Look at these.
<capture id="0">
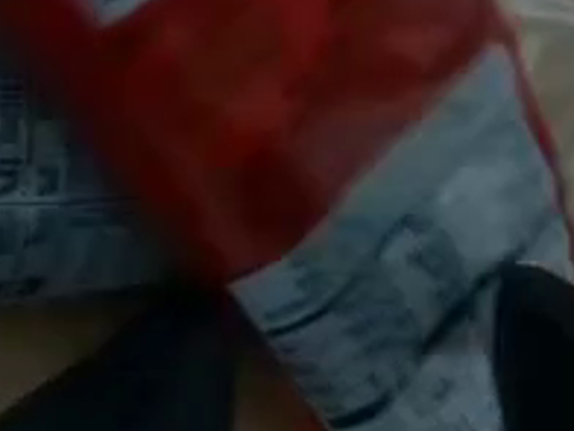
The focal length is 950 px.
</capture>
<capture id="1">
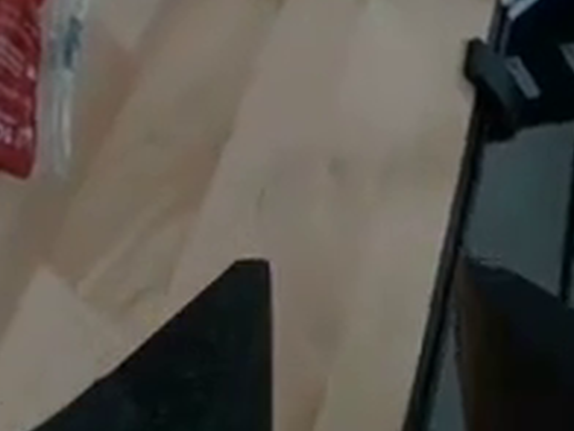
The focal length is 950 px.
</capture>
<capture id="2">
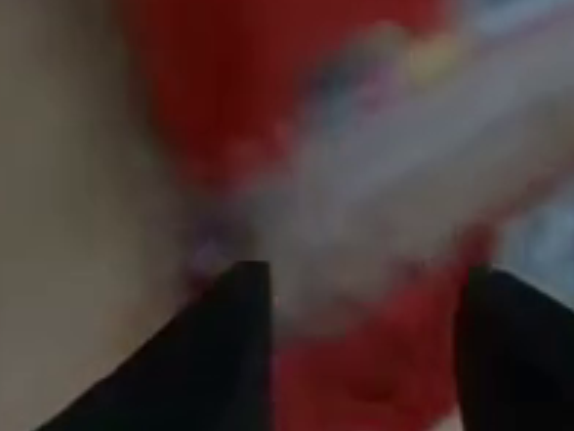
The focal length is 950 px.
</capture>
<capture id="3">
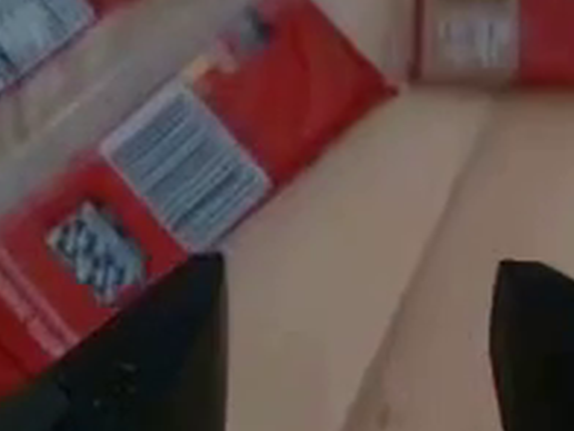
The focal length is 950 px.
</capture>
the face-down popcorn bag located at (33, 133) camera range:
23.3cm.
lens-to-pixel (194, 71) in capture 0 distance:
7.9cm.
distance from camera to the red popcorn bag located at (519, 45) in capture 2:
12.5cm.
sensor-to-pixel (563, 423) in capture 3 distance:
8.6cm.
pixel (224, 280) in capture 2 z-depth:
9.7cm.
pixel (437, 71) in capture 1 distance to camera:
47.6cm.
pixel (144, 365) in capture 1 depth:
7.7cm.
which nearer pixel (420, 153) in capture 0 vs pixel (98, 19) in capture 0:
Pixel (98, 19) in capture 0.
